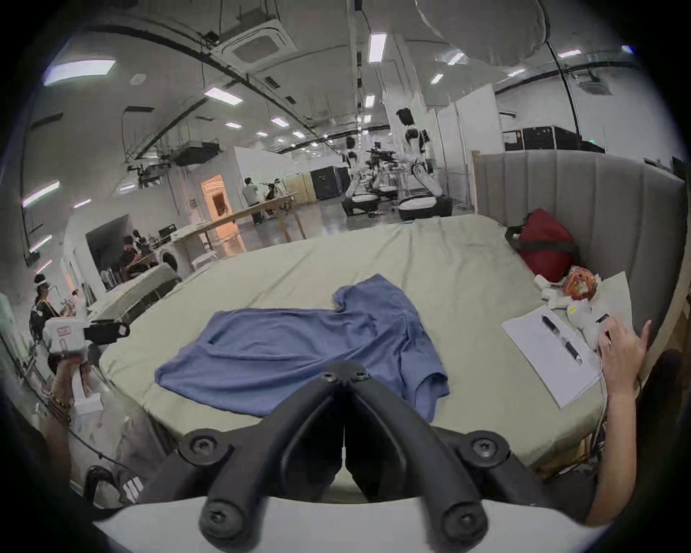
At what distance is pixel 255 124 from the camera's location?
6.168 m

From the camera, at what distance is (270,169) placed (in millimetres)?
7121

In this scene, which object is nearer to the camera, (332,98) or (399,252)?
(399,252)

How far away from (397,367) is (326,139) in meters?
8.787

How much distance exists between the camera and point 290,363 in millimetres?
361

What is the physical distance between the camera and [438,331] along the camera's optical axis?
1.210 ft

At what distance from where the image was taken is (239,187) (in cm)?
615.9

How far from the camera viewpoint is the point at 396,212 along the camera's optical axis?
3443 mm

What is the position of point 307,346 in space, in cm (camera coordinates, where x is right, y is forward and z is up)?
(-7.9, 40.1, -14.5)

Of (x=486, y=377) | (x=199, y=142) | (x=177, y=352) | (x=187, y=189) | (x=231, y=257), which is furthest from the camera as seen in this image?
(x=187, y=189)

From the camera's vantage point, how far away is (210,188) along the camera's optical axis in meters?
6.132

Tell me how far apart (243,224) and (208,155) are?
2.990m

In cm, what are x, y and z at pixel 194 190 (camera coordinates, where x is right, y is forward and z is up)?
(-589.0, 608.6, 337.4)

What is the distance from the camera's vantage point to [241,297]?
2.291ft

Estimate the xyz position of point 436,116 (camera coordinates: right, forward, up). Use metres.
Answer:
(1.779, 2.927, 3.126)

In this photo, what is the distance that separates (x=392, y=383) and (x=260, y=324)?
0.378 m

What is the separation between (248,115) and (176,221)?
5011mm

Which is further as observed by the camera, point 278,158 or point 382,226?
point 278,158

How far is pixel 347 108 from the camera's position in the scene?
6632 millimetres

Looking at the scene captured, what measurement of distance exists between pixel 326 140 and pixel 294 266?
8212 millimetres

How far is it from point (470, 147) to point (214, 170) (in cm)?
782.8

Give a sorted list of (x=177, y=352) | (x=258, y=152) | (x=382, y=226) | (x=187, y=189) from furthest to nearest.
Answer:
(x=258, y=152) > (x=187, y=189) > (x=382, y=226) > (x=177, y=352)

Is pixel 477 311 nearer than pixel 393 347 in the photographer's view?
No
